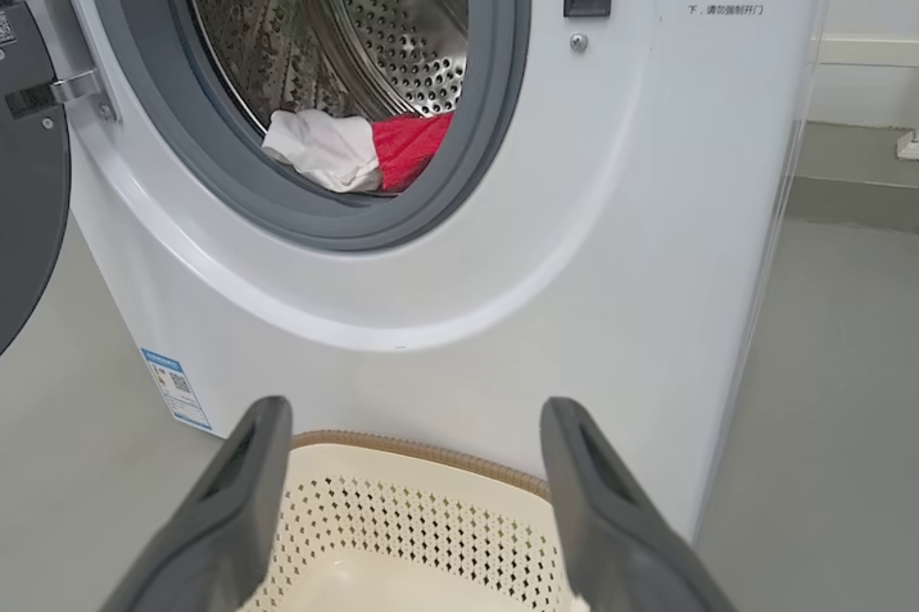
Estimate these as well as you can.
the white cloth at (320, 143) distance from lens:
53.4 centimeters
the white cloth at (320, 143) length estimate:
10.2 centimeters
